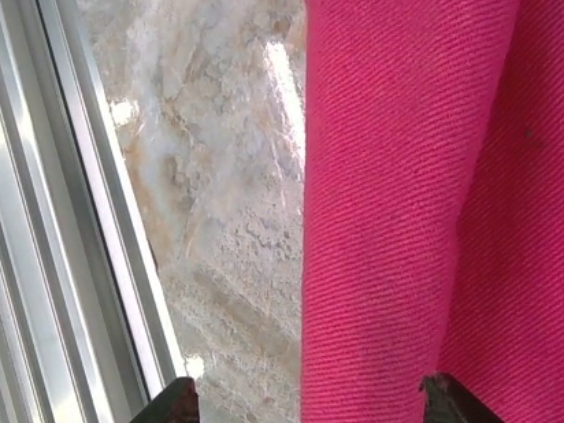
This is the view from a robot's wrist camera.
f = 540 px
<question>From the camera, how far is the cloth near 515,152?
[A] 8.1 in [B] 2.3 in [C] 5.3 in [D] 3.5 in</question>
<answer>C</answer>
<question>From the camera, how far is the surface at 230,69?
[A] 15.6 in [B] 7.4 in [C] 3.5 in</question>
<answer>B</answer>
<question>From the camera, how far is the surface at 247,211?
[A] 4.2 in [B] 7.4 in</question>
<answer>B</answer>
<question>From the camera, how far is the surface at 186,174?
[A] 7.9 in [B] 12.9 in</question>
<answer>A</answer>
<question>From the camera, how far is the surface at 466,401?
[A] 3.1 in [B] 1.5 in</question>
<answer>A</answer>
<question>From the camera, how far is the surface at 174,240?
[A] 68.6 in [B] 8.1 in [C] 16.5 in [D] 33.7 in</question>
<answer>B</answer>
